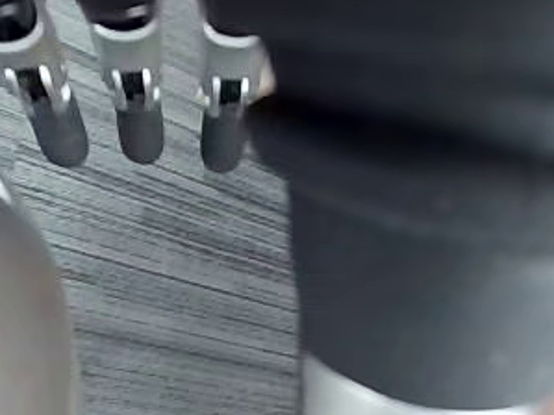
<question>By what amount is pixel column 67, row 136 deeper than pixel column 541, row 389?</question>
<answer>approximately 101 mm</answer>
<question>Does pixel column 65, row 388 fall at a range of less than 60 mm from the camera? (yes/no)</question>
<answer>no</answer>
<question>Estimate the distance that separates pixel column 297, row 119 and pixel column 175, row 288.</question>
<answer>approximately 632 mm</answer>
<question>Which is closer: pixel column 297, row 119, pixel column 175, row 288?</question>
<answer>pixel column 297, row 119</answer>
